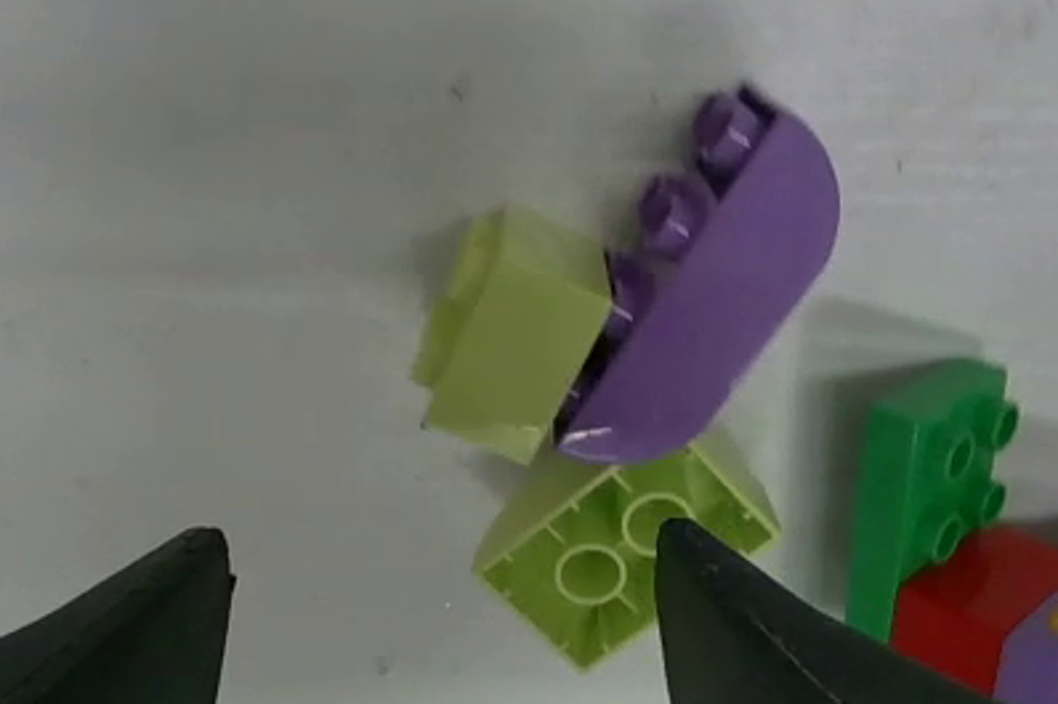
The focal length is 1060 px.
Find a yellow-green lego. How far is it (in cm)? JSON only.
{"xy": [517, 320], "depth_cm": 16.3}
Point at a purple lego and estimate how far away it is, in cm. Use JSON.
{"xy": [735, 229], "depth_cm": 15.5}
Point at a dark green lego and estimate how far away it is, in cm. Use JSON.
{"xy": [931, 492], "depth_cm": 18.1}
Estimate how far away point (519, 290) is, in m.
0.160
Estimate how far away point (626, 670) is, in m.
0.229
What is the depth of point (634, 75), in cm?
17.6
